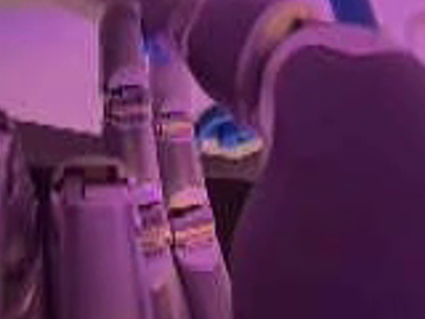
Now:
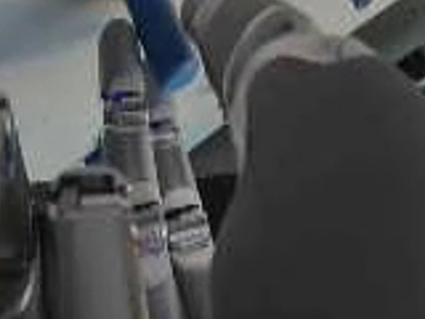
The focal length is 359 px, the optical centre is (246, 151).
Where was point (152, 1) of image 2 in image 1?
out of view
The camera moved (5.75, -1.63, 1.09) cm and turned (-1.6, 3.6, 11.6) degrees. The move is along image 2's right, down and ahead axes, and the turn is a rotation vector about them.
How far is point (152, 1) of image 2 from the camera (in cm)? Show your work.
Same point in image 1: out of view, so can't triangulate
Depth by eye ≈ 11.9 cm
